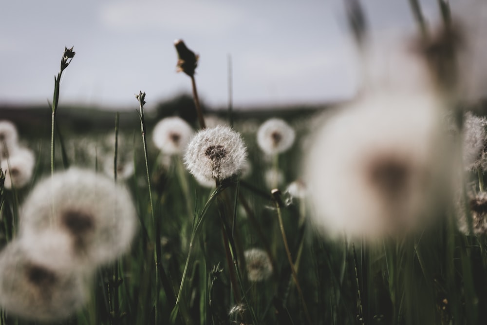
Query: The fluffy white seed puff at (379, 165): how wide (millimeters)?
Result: 45 mm, roughly.
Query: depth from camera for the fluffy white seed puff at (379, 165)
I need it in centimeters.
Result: I'd say 12.1 cm.
